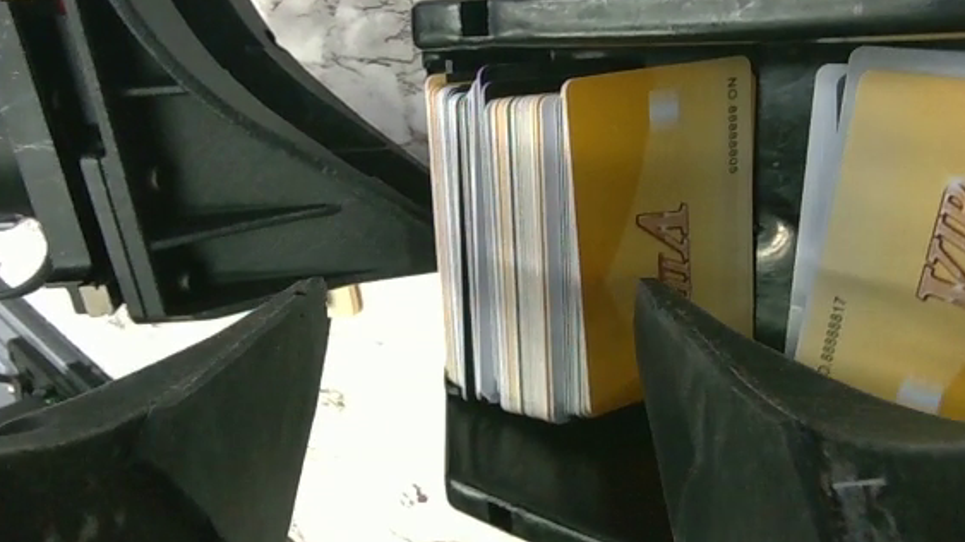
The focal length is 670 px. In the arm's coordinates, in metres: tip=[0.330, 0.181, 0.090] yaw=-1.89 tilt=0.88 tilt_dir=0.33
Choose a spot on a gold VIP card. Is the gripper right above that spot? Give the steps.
Gold VIP card: pixel (660, 139)
Spot straight below the gripper: (514, 277)
Error right in the image ≈ 0.029 m
Error up in the image ≈ 0.033 m
Image right, in the arm's axes = (cos(yaw), sin(yaw)) = (cos(-1.89), sin(-1.89)) = (-0.314, -0.949)
Image up, in the arm's axes = (-sin(yaw), cos(yaw)) = (0.949, -0.314)
Move = error right × image right + error up × image up = 0.029 × (-0.314, -0.949) + 0.033 × (0.949, -0.314) = (0.022, -0.038) m
Target = tip + move = (0.330, 0.181) + (0.022, -0.038) = (0.352, 0.143) m
Distance to move = √(0.022² + (-0.038)²) = 0.044 m
Lined up (within 0.02 m)? 0.044 ≥ 0.02, so no
